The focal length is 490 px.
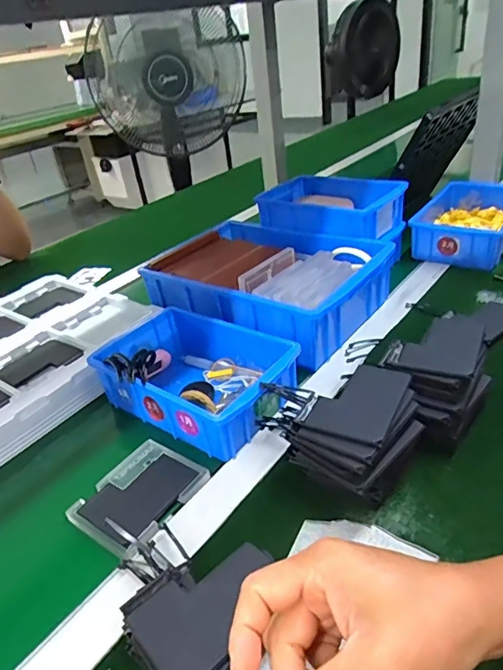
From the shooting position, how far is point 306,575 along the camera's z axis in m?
0.225

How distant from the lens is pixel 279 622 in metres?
0.233

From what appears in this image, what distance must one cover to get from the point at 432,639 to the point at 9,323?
631mm

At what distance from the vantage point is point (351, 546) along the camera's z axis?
232 millimetres

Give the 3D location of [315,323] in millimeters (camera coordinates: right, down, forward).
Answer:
(68, -12, 516)

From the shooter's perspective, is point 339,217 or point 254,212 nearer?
point 339,217

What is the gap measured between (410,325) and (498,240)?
0.687ft

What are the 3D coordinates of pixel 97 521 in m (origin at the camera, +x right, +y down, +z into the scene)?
(-0.130, 0.157, 0.408)

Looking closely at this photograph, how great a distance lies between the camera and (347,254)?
25.19 inches

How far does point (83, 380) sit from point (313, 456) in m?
0.291

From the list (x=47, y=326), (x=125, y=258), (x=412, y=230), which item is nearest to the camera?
(x=47, y=326)

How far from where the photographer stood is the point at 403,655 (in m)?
0.200

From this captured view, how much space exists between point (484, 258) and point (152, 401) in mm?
536

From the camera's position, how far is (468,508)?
38.6cm

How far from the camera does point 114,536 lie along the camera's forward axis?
1.302 feet

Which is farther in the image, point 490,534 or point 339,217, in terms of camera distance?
point 339,217

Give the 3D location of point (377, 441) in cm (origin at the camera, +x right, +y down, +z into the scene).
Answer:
(9.3, 7.9, 35.7)

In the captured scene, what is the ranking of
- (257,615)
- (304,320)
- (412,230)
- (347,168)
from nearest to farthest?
(257,615), (304,320), (412,230), (347,168)

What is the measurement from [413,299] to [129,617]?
1.734 feet

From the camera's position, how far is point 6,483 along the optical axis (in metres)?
0.471

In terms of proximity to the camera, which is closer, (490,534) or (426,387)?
(490,534)

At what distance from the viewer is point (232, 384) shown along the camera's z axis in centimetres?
53.9

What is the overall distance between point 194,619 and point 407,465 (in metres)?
0.224
